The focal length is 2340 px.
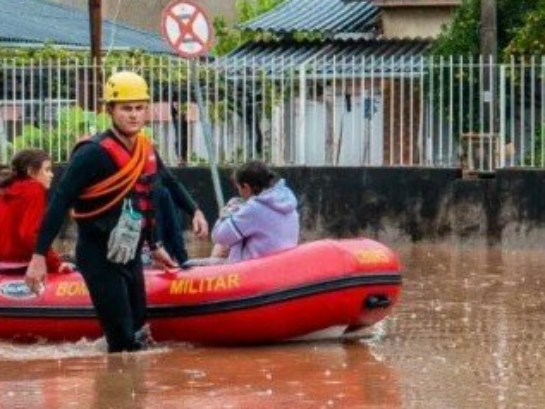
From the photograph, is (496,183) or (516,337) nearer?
(516,337)

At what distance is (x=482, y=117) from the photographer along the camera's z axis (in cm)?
2805

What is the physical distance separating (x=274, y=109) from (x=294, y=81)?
455 mm

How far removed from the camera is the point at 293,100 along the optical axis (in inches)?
1151

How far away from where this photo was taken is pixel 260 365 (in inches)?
585

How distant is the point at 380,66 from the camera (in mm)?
28023

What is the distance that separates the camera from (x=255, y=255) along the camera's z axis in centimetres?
1643

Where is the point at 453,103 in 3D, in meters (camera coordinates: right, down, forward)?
(2.18, -1.21, 28.24)

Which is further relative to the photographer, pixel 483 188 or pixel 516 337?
pixel 483 188

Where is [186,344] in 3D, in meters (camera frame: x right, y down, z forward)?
(-0.58, 0.95, 15.94)

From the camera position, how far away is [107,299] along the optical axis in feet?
49.2

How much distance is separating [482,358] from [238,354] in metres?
1.61

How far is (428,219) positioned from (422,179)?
0.48 metres

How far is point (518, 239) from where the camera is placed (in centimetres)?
2774

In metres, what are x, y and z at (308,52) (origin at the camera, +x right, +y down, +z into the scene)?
(0.57, -2.41, 37.11)

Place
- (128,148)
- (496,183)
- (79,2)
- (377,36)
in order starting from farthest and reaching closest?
(79,2)
(377,36)
(496,183)
(128,148)

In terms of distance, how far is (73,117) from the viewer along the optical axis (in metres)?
29.5

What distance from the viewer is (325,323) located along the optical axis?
16.0 meters

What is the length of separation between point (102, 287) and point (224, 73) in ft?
47.8

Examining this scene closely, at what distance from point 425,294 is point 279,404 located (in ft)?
27.6

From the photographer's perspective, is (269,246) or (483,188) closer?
(269,246)

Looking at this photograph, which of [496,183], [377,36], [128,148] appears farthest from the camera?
[377,36]

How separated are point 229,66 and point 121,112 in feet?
48.0
